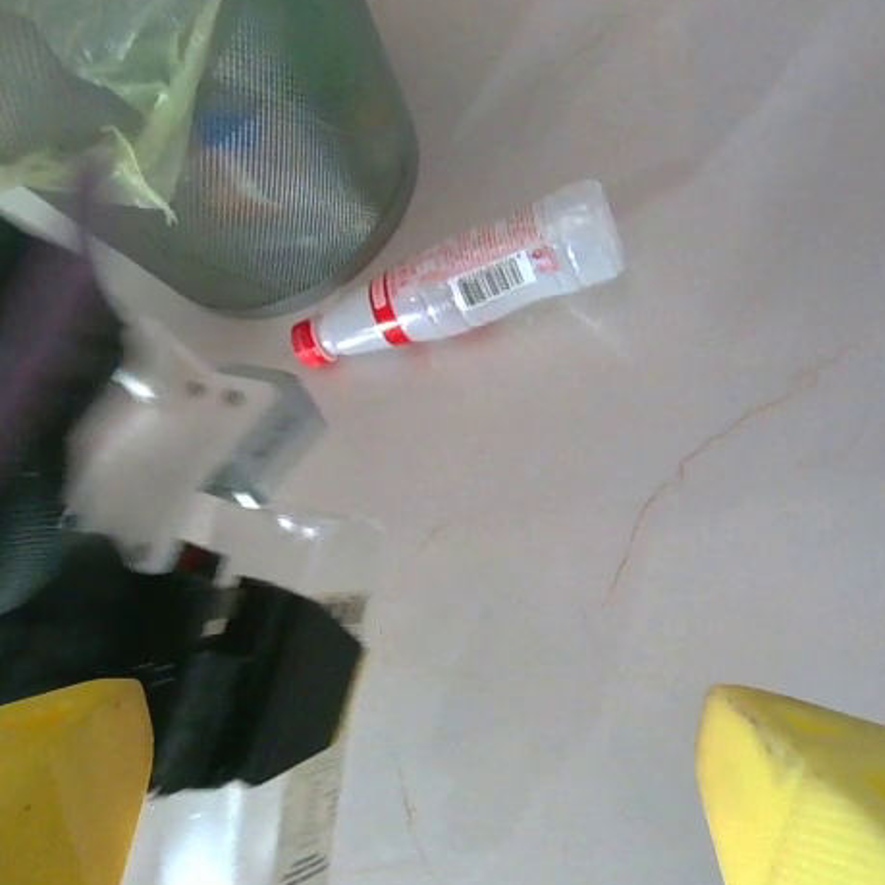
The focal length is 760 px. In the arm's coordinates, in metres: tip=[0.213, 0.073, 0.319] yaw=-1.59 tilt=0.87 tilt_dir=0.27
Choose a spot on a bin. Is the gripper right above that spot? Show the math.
Bin: at (253, 170)
Where the gripper would land: (620, 728)
Gap right in the picture ≈ -0.153 m
Gap up in the picture ≈ 0.273 m
Picture right, in the arm's axes = (cos(yaw), sin(yaw)) = (cos(-1.59), sin(-1.59)) = (-0.019, -1.000)
Picture up, in the arm's axes = (-sin(yaw), cos(yaw)) = (1.000, -0.019)
Move = gap right * picture right + gap up * picture up = -0.153 * (-0.019, -1.000) + 0.273 * (1.000, -0.019) = (0.276, 0.148) m
Target = tip + move = (0.213, 0.073) + (0.276, 0.148) = (0.489, 0.221) m
Distance to move = sqrt(0.276^2 + 0.148^2) = 0.313 m
Lined up (within 0.02 m)? 0.313 >= 0.02, so no
